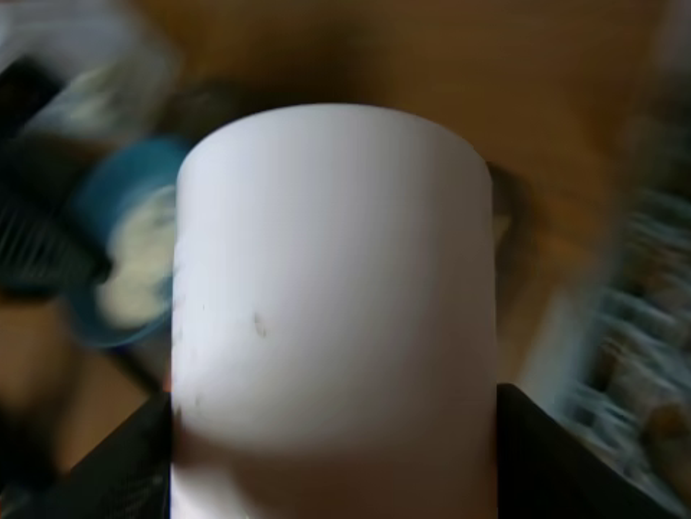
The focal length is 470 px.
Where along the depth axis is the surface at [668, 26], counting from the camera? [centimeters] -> approximately 32.1 centimeters
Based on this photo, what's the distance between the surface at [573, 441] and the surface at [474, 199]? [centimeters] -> approximately 4.6 centimeters
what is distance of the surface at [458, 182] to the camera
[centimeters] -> approximately 9.0 centimeters
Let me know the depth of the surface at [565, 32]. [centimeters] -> approximately 35.1 centimeters
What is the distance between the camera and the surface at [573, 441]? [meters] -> approximately 0.075 meters
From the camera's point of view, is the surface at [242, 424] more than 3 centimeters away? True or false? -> true
